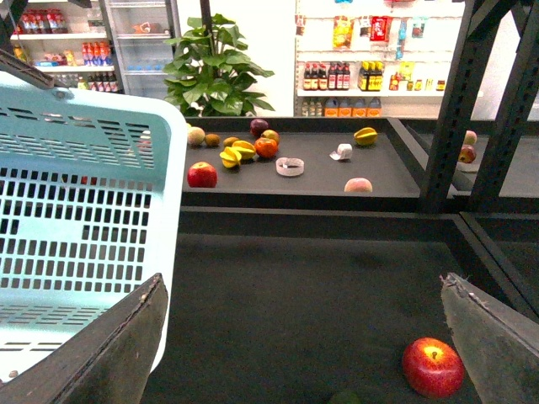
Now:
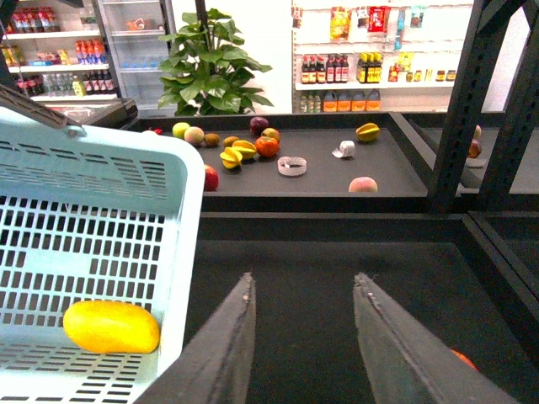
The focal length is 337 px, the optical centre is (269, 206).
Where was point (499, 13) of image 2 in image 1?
[489, 17]
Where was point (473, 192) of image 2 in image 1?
[465, 194]
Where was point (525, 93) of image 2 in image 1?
[513, 97]
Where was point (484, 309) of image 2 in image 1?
hidden
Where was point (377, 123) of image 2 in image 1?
[375, 128]
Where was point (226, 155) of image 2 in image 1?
[225, 154]
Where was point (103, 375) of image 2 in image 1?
hidden
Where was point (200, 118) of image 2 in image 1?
[201, 119]
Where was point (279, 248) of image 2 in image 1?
[274, 243]
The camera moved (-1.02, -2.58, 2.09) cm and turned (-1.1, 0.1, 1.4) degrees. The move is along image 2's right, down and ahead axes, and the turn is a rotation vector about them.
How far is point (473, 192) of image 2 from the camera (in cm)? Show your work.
Match in image 1: (465, 194)
Lens distortion: small
With the camera's turn undone = (465, 194) rotated by (1.1, -0.1, -1.4) degrees = (464, 183)
Shift in x = 464 - 473 = -9 px, too small to triangulate
Depth ≈ 86.0 cm
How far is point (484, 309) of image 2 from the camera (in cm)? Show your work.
Match in image 1: hidden, so can't triangulate
Depth ≈ 62.5 cm
